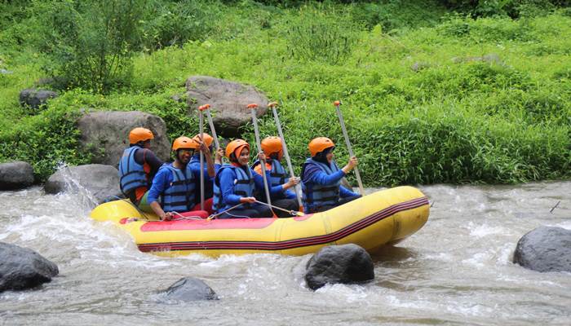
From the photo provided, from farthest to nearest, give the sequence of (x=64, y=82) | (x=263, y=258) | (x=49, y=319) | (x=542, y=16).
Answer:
1. (x=542, y=16)
2. (x=64, y=82)
3. (x=263, y=258)
4. (x=49, y=319)

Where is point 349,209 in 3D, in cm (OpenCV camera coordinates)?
(57, 42, 1358)

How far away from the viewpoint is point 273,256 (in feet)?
45.1

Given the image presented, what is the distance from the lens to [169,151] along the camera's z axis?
22234 millimetres

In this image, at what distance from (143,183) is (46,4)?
10.0 metres

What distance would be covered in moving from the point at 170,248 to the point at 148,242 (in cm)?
32

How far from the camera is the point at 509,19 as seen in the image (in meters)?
34.4

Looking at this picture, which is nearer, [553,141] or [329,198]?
[329,198]

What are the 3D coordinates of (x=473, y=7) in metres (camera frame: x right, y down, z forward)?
(4.67, -3.86, 38.06)

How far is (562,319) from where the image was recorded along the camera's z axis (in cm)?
1025

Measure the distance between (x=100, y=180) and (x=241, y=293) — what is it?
8.42m

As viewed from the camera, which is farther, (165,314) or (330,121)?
(330,121)

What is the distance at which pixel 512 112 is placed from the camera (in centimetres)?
2359

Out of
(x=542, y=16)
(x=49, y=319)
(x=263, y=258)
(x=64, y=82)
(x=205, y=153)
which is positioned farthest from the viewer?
(x=542, y=16)

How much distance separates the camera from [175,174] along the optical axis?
15680mm

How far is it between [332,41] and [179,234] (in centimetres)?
1477

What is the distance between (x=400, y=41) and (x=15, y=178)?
40.7ft

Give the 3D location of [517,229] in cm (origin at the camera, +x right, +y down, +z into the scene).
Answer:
(245, 70, 1620)

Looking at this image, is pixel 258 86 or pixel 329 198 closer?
pixel 329 198

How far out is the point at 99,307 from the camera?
1115 centimetres

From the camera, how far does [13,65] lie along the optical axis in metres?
31.2

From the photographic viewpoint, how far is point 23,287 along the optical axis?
1206cm

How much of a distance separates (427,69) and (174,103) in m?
5.13
